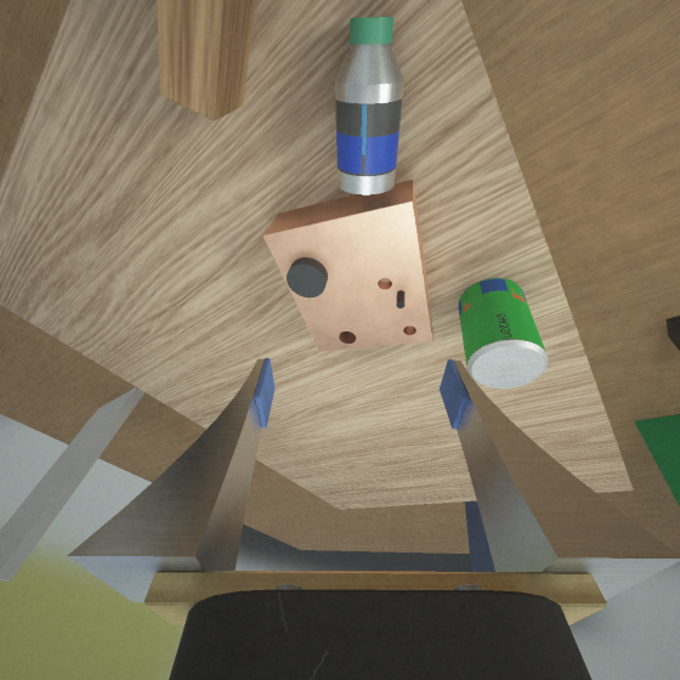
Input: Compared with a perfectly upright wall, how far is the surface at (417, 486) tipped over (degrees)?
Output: 90°
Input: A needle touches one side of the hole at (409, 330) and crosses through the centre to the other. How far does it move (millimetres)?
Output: 15 millimeters
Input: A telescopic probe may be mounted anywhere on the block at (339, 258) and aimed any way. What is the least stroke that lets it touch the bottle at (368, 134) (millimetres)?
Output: 8 millimeters
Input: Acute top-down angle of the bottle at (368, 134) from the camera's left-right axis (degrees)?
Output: 89°
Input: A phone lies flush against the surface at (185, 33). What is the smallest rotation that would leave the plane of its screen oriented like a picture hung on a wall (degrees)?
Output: 90°
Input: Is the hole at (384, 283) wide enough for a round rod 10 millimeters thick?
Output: yes
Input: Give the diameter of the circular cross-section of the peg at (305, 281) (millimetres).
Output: 43 millimeters
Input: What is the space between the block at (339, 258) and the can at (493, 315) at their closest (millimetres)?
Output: 33 millimeters
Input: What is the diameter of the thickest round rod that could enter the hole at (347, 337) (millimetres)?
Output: 23 millimeters
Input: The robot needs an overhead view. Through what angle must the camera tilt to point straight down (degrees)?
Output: 46°
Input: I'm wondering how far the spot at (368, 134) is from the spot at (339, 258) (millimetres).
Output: 113 millimeters
